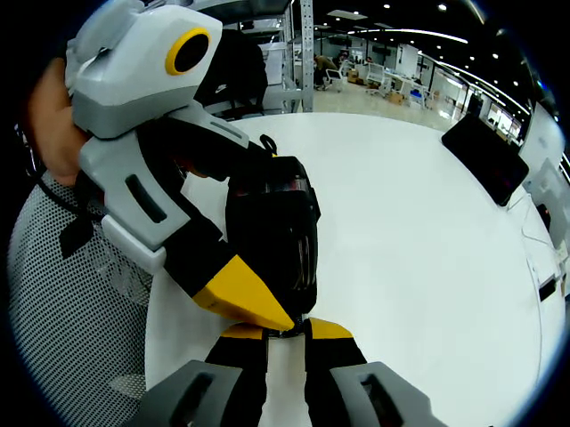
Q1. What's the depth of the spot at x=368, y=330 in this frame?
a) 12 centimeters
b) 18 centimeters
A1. a)

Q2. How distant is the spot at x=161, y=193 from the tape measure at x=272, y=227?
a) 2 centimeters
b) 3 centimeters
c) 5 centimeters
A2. c)

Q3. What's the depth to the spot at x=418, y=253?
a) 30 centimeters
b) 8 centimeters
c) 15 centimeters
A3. c)

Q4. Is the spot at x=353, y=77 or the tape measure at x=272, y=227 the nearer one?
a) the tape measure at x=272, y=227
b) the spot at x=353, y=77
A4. a)

